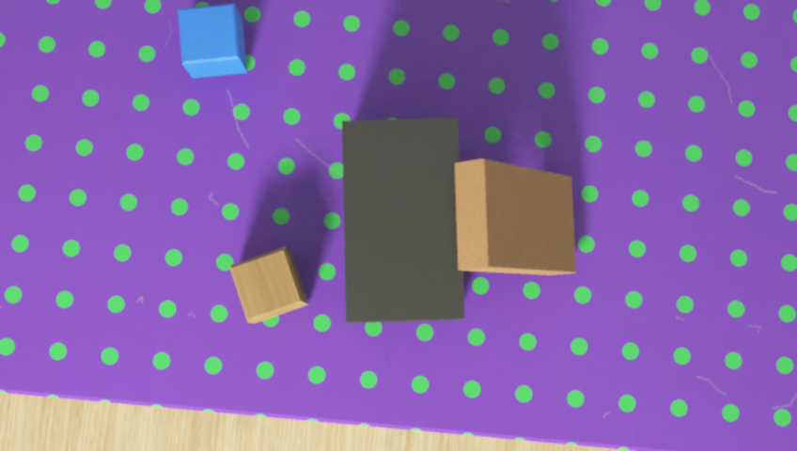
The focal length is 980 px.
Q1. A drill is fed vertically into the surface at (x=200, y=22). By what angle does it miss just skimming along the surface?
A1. 90 deg.

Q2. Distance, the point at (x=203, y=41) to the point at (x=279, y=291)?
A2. 12.3 cm.

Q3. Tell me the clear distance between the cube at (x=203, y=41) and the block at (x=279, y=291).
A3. 9.1 cm.

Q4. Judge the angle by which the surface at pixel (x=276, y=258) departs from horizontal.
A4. 1 deg.

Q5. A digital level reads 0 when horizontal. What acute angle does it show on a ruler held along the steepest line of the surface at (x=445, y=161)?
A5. 0 deg.

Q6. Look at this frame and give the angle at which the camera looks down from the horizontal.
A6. 84 deg.

